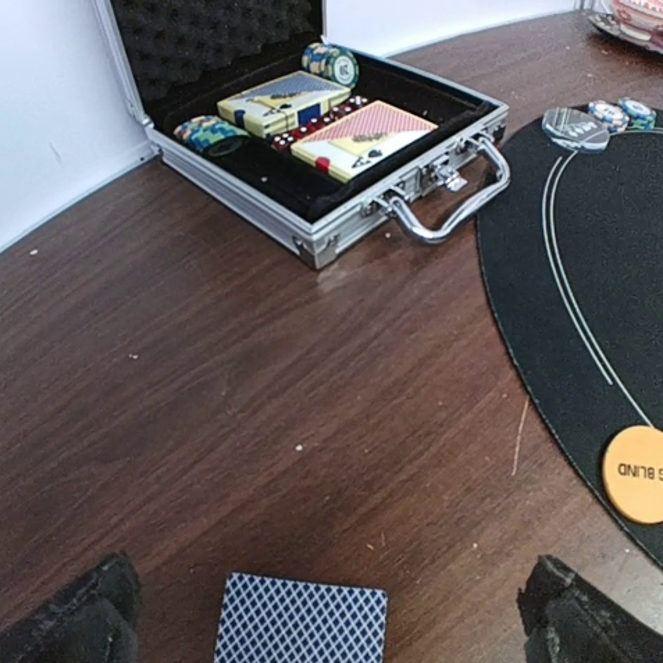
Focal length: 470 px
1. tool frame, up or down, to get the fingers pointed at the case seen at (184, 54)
up
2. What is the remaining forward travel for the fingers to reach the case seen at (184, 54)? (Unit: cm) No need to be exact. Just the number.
33
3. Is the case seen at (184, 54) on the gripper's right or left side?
left
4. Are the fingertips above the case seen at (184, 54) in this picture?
no
